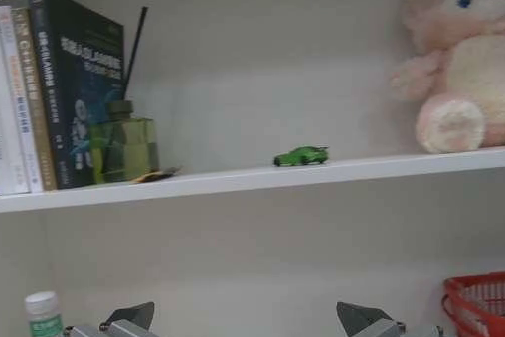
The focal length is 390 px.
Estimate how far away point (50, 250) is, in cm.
73.7
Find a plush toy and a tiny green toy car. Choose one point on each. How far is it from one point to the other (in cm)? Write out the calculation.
Plush toy: pixel (473, 25), depth ≈ 52.3 cm
Tiny green toy car: pixel (305, 155), depth ≈ 51.2 cm
Gap across the image ≈ 29.1 cm
Depth gap = 52.3 − 51.2 = 1.1 cm
Distance = √(gap across the image² + depth gap²) = √(29.1² + 1.1²) = 29.1 cm
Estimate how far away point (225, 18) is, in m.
0.643
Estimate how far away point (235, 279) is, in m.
0.723
